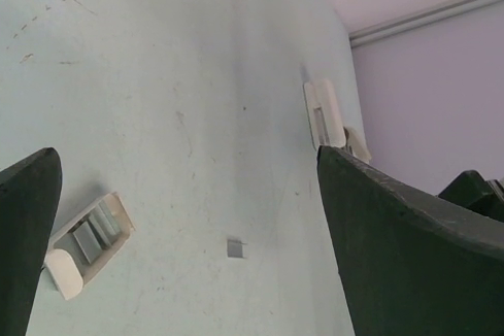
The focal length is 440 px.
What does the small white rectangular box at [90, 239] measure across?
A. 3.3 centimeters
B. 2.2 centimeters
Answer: A.
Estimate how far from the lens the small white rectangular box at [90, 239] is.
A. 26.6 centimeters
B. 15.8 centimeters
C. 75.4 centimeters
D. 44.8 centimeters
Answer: A.
